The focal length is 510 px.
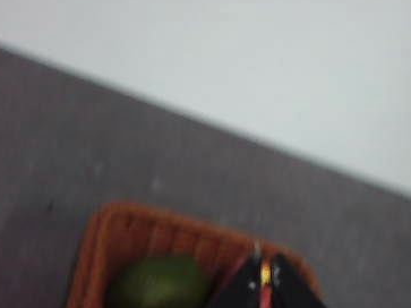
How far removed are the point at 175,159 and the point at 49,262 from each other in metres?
0.238

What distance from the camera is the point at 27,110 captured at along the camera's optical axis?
605mm

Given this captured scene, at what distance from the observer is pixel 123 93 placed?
733mm

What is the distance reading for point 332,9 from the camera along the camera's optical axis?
2.189 ft

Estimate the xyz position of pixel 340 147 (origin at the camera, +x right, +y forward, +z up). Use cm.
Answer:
(21.1, 79.0, 1.0)

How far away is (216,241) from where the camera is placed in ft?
1.459

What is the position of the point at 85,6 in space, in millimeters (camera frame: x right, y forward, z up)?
(-149, 670, 186)

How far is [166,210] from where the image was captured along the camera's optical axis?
553mm

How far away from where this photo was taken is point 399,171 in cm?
81.5

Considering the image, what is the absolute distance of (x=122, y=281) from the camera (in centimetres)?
37.6

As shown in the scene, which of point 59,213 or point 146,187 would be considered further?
point 146,187

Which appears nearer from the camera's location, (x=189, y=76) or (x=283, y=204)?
(x=283, y=204)

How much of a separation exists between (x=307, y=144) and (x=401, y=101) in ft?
0.511

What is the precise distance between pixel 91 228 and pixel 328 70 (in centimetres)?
44.7

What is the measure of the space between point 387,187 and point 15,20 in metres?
0.604

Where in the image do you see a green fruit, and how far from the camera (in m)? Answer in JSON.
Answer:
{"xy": [157, 292], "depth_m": 0.371}

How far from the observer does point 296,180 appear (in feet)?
2.394

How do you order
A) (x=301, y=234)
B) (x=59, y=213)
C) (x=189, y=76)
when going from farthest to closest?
(x=189, y=76), (x=301, y=234), (x=59, y=213)
